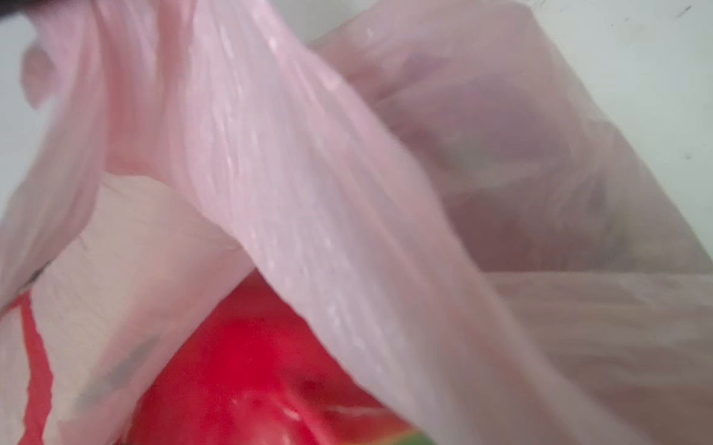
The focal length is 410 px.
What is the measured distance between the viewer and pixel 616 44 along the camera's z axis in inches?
10.85

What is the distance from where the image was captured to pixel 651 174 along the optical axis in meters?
0.245

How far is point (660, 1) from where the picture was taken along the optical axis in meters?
0.292

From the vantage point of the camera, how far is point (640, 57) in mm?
274

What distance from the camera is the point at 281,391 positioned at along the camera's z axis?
72 millimetres

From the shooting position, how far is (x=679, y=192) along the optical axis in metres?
0.244

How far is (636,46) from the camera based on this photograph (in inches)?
10.89

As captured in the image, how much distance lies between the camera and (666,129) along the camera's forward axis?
257mm

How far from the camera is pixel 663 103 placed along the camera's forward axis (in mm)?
263
